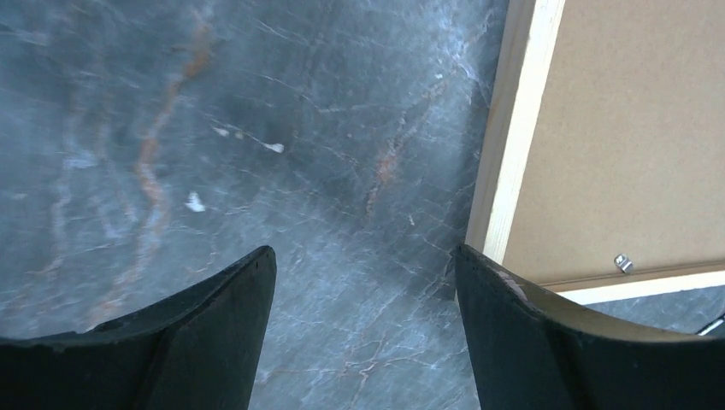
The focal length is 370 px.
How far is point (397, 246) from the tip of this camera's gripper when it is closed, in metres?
0.07

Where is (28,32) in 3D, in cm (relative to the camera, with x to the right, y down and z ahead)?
(-12.5, -6.4, 13.6)

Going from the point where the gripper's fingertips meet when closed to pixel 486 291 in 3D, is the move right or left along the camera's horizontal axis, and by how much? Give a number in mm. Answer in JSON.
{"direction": "right", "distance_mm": 36}

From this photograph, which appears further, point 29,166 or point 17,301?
point 17,301

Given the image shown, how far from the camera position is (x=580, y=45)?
0.18 m

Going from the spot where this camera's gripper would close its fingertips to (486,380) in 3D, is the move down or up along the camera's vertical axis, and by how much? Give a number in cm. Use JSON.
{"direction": "down", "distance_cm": 3.3}

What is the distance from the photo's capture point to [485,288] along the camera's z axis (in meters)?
0.11

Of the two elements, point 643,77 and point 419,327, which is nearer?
point 643,77

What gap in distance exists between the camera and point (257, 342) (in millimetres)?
122

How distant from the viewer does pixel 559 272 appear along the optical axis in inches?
9.61

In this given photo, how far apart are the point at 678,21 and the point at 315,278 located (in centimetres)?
23.3

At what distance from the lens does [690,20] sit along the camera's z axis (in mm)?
188

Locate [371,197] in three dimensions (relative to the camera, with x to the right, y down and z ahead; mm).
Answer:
(2, -5, 199)

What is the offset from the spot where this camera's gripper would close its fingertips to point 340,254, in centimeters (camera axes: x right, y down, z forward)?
(-1.4, 0.9, 6.1)

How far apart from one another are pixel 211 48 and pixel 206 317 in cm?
11.6

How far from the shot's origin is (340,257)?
0.21 metres

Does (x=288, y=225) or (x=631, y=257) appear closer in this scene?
(x=288, y=225)

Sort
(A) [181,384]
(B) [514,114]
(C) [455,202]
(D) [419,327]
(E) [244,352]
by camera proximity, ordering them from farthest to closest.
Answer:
(D) [419,327] > (C) [455,202] > (B) [514,114] > (E) [244,352] > (A) [181,384]

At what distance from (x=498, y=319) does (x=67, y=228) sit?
7.42 inches

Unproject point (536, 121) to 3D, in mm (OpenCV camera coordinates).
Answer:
(87, -44, 189)

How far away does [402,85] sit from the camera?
176mm

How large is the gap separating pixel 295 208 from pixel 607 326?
0.15 m

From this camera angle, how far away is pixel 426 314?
248mm

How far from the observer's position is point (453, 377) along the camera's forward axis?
284mm

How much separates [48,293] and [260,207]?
112mm

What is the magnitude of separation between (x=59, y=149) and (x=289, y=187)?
0.10m

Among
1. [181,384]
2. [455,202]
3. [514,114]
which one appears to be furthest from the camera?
[455,202]
